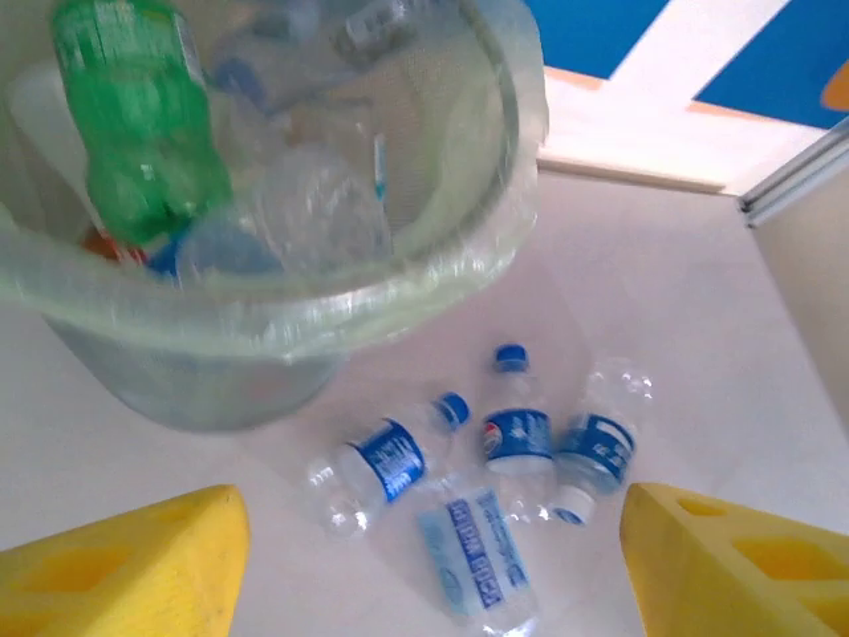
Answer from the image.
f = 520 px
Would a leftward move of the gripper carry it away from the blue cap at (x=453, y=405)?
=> yes
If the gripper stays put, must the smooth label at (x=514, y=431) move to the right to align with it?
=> no
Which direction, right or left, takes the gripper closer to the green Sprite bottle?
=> left
